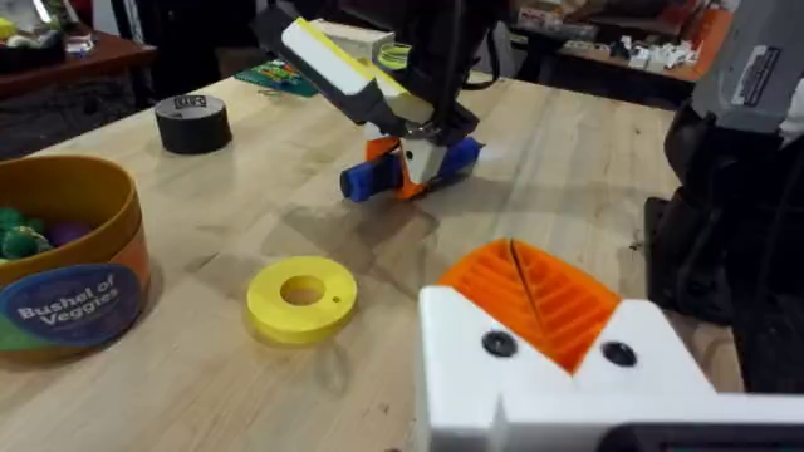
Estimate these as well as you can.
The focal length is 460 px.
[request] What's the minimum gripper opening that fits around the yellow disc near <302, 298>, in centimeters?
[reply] I'd say 8.4 centimeters.
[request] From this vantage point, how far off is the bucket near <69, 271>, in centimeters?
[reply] 27.9 centimeters or so.
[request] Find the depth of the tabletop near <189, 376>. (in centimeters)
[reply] It's 31.9 centimeters away.
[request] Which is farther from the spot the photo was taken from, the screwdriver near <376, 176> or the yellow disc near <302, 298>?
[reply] The more distant is the screwdriver.
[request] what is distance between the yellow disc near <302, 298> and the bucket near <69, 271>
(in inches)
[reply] About 6.4 inches apart.
